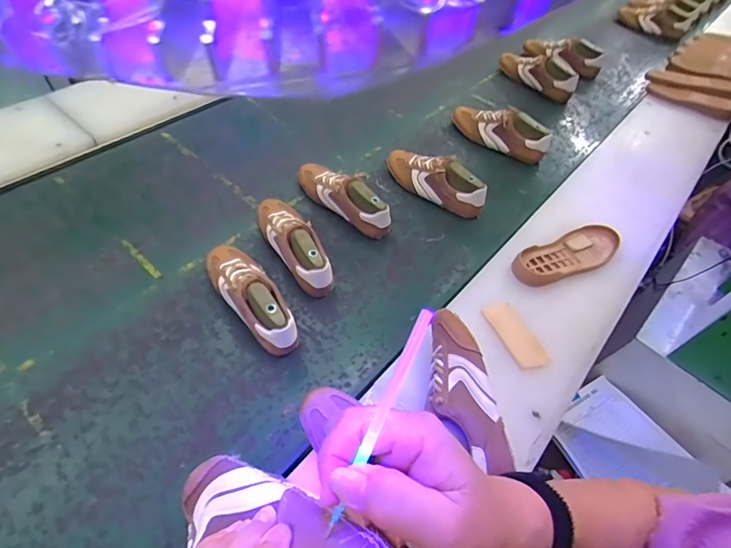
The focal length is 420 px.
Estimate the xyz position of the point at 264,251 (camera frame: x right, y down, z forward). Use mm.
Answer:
(-210, -47, 868)

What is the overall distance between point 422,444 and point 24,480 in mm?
641

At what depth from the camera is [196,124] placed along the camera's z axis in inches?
43.20

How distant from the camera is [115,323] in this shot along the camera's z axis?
726mm

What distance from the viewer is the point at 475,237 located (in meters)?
0.95

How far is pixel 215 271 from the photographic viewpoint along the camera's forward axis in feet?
2.56

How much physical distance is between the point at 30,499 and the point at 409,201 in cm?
86.7

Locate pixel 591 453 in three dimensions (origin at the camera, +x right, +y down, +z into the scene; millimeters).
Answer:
(468, 372, 868)

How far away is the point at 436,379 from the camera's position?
0.60 meters

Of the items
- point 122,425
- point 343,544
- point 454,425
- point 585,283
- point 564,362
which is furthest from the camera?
point 585,283

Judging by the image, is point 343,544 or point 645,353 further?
point 645,353

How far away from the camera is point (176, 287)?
792 millimetres

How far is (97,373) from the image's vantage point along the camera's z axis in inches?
26.43

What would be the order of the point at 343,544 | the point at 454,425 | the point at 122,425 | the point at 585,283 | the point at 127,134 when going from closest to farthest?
the point at 343,544 → the point at 454,425 → the point at 122,425 → the point at 585,283 → the point at 127,134

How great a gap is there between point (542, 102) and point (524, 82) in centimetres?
10.4

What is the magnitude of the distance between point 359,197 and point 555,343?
474mm

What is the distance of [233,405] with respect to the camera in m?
0.66

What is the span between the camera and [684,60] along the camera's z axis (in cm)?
171.4

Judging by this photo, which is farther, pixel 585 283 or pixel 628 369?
pixel 628 369

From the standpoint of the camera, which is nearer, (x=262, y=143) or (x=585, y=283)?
(x=585, y=283)

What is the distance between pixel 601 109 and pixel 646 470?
1.12 meters

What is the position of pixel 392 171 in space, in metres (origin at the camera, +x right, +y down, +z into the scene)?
(0.068, -0.256, 1.052)

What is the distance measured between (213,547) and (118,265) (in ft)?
2.37
